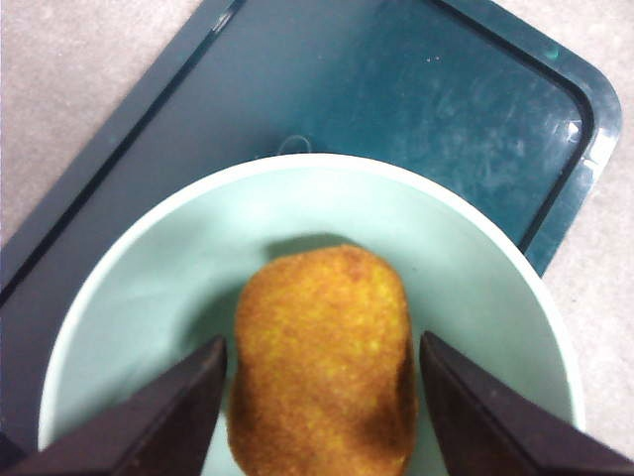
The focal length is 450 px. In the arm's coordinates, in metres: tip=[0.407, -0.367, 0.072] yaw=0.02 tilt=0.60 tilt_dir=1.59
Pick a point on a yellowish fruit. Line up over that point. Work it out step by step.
Yellowish fruit: at (322, 397)
Where the gripper would land: (328, 346)
Gap right in the picture ≈ -0.001 m
Gap up in the picture ≈ -0.013 m
Picture right, in the arm's axes = (cos(yaw), sin(yaw)) = (cos(0.02), sin(0.02)) = (1.000, 0.020)
Picture up, in the arm's axes = (-sin(yaw), cos(yaw)) = (-0.020, 1.000)
Move = gap right × picture right + gap up × picture up = -0.001 × (1.000, 0.020) + (-0.013) × (-0.020, 1.000) = (-0.001, -0.013) m
New position = tip + move = (0.407, -0.367) + (-0.001, -0.013) = (0.406, -0.380) m
Length of the move = √((-0.001)² + (-0.013)²) = 0.013 m
Lined up to begin with (within 0.02 m)? 0.013 < 0.02, so yes
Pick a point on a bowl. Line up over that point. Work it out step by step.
Bowl: at (129, 288)
Where the gripper would land: (328, 346)
Gap right in the picture ≈ -0.050 m
Gap up in the picture ≈ 0.015 m
Picture right, in the arm's axes = (cos(yaw), sin(yaw)) = (cos(0.02), sin(0.02)) = (1.000, 0.020)
Picture up, in the arm's axes = (-sin(yaw), cos(yaw)) = (-0.020, 1.000)
Move = gap right × picture right + gap up × picture up = -0.050 × (1.000, 0.020) + 0.015 × (-0.020, 1.000) = (-0.050, 0.014) m
New position = tip + move = (0.407, -0.367) + (-0.050, 0.014) = (0.357, -0.353) m
Length of the move = √((-0.050)² + 0.014²) = 0.052 m
Lined up to begin with (within 0.02 m)? 0.052 ≥ 0.02, so no
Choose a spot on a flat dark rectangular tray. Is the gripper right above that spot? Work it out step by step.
Flat dark rectangular tray: at (396, 89)
Where the gripper would land: (328, 346)
Gap right in the picture ≈ 0.029 m
Gap up in the picture ≈ 0.099 m
Picture right, in the arm's axes = (cos(yaw), sin(yaw)) = (cos(0.02), sin(0.02)) = (1.000, 0.020)
Picture up, in the arm's axes = (-sin(yaw), cos(yaw)) = (-0.020, 1.000)
Move = gap right × picture right + gap up × picture up = 0.029 × (1.000, 0.020) + 0.099 × (-0.020, 1.000) = (0.027, 0.100) m
New position = tip + move = (0.407, -0.367) + (0.027, 0.100) = (0.434, -0.267) m
Length of the move = √(0.027² + 0.100²) = 0.104 m
Lined up (within 0.02 m)? 0.104 ≥ 0.02, so no
